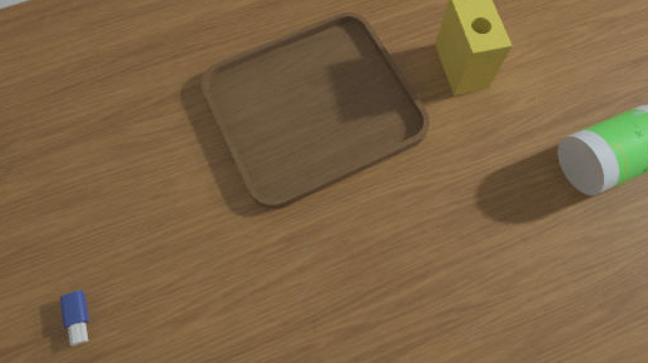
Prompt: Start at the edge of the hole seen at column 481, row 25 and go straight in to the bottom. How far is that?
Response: approximately 0.7 inches

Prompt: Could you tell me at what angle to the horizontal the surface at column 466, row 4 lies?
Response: approximately 0 degrees

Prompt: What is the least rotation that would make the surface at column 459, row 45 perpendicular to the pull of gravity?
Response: approximately 90 degrees

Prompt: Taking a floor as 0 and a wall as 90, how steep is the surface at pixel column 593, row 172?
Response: approximately 90 degrees

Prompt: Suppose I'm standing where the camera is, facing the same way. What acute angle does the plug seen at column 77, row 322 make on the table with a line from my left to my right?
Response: approximately 71 degrees

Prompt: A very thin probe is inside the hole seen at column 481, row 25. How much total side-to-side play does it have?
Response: approximately 0.7 inches

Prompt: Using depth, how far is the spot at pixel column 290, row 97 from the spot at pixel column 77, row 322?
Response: approximately 10.7 inches

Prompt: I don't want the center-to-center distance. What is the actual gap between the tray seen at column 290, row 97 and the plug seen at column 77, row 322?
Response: approximately 6.3 inches

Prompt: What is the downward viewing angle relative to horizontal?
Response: approximately 69 degrees

